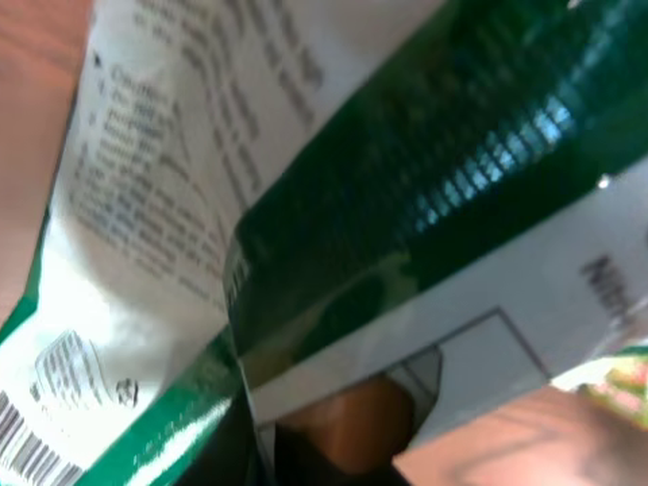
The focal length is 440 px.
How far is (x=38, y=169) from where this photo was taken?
0.777ft

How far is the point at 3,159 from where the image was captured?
0.760ft

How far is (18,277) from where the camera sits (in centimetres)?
24.3

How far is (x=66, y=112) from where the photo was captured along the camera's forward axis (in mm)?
238

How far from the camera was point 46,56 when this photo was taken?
0.760 ft

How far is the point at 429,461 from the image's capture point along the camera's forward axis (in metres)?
0.360

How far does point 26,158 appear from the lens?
0.235m

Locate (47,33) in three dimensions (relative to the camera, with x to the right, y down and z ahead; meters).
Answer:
(-0.154, -0.117, 0.230)

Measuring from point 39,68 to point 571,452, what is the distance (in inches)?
20.06

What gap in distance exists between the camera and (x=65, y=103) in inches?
9.36

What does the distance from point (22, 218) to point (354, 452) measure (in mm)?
256

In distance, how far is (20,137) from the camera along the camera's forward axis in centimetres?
23.3

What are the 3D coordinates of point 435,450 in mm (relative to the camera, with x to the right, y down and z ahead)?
(89, 167, 361)

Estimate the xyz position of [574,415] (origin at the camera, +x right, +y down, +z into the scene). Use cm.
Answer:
(22.1, 15.3, 40.6)

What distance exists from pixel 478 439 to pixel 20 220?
376 mm
